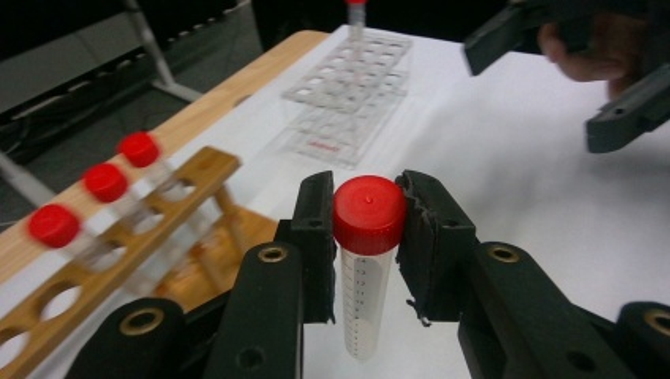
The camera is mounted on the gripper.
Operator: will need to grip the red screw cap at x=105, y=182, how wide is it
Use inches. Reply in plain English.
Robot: Around 0.9 in across.
